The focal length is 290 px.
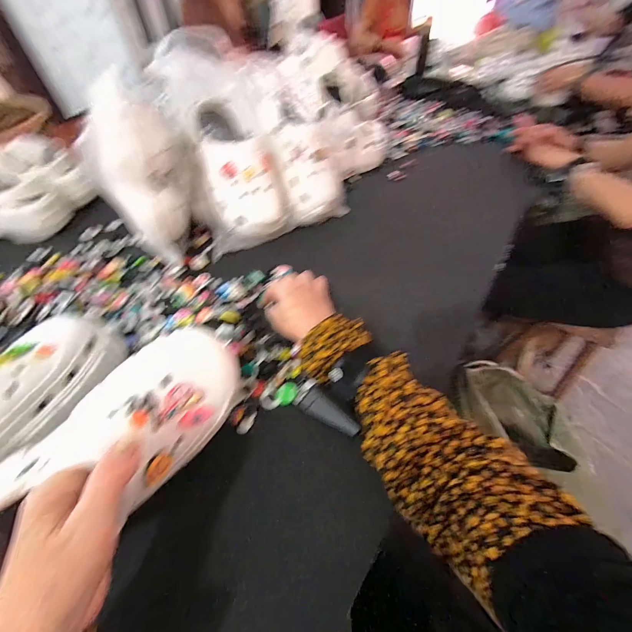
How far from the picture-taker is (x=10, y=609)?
15.2cm

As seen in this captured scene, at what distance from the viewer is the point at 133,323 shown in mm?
431

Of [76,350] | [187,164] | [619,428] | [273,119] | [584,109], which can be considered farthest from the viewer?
[584,109]

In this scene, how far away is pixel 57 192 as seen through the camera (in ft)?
1.880

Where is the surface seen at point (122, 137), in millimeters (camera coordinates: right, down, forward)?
(-259, -240, 389)

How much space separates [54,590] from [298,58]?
1.174 metres

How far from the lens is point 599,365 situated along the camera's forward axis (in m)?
1.254

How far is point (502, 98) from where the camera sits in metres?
1.545

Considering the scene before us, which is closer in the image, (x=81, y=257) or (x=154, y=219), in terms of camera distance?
(x=154, y=219)

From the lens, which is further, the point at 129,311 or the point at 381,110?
the point at 381,110

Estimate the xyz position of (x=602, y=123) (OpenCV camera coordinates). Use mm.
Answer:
(1307, -876, 1322)

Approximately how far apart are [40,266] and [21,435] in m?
0.360

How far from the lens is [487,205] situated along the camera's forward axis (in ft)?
3.481

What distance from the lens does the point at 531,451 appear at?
88.0cm

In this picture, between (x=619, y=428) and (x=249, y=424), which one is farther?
(x=619, y=428)

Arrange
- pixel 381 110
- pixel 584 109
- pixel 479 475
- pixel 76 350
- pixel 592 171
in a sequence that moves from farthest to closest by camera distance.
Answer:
pixel 584 109 > pixel 381 110 > pixel 592 171 > pixel 76 350 > pixel 479 475

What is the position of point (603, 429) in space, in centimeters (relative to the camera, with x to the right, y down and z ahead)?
(108.9, 43.0, 109.8)

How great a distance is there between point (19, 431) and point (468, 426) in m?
0.425

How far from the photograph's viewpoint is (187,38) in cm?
47.0

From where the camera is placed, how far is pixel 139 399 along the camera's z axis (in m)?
0.229

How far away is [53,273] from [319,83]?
0.744 meters

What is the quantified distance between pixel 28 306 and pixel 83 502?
444mm

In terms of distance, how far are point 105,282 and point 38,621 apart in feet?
1.451
